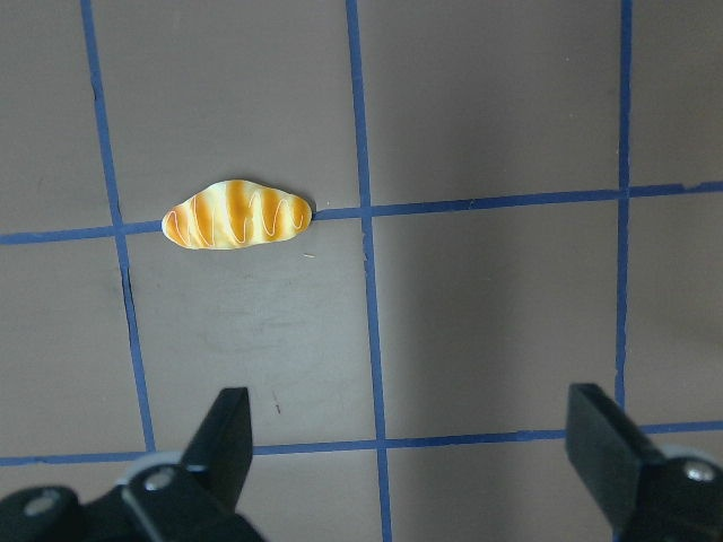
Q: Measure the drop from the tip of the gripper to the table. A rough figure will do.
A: 14 in
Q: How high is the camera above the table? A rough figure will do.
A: 20 in
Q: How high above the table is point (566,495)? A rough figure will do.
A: 0 in
